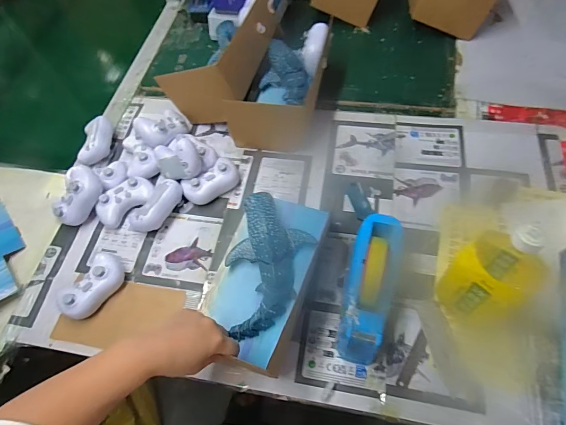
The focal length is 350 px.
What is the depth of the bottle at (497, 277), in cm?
46.7
